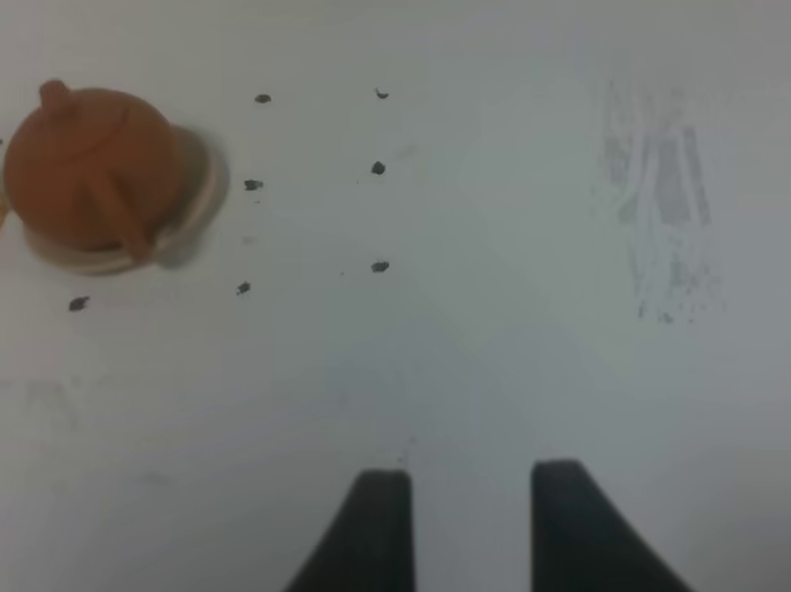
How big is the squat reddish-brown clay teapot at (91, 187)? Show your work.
Actual span: about 8.3 cm
Endpoints: (80, 249), (110, 91)
Span in the image = sqrt((110 - 80)^2 + (249 - 91)^2) = 161 px
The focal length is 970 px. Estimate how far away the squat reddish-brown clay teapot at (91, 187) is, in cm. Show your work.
Distance from the camera = focal length * actual span / span in the image = 970 * 8.3 / 161 = 50.0 cm
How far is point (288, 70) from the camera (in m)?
0.594
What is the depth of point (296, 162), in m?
0.540
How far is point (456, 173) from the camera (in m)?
0.508
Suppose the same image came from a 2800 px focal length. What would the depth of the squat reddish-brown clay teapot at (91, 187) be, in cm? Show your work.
Distance from the camera = focal length * actual span / span in the image = 2800 * 8.3 / 161 = 144.3 cm
